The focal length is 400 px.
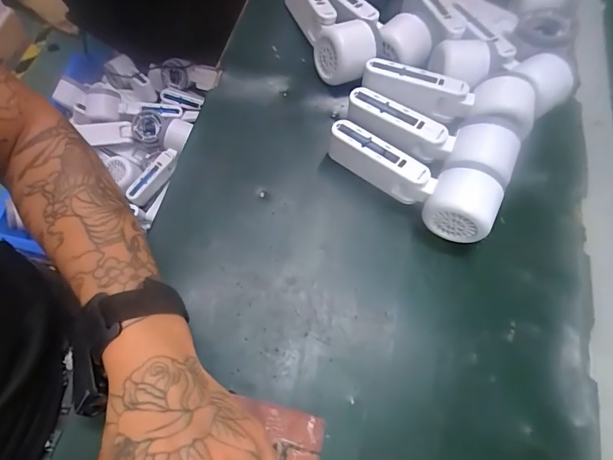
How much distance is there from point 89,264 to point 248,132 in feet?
0.705

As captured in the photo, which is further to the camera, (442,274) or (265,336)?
(442,274)

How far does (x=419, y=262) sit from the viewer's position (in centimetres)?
38.0

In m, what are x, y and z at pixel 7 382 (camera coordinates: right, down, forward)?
(-0.263, 0.134, 0.324)

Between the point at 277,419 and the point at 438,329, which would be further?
the point at 438,329

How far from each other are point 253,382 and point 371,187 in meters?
0.215

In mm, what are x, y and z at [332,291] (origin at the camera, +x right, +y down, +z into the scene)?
(23, 56, 360)

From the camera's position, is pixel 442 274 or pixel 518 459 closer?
pixel 518 459

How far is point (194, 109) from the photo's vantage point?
70.6 centimetres

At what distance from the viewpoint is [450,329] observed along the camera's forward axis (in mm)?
362

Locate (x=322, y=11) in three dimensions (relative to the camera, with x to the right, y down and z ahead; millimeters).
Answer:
(16, -231, 433)

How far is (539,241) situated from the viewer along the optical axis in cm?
39.6

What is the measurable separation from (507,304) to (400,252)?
0.338 feet

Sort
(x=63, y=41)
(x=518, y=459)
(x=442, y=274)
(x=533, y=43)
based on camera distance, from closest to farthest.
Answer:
(x=518, y=459) → (x=442, y=274) → (x=533, y=43) → (x=63, y=41)

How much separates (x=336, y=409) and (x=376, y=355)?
0.057 meters

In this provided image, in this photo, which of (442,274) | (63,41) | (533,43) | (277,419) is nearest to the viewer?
(277,419)

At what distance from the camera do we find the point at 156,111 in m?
0.675

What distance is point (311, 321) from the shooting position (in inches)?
13.70

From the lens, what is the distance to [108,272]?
0.262 meters

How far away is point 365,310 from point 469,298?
0.317ft

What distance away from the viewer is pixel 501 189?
0.367 m

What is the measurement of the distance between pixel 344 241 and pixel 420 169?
0.093 metres

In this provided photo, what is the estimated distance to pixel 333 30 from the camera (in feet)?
1.345
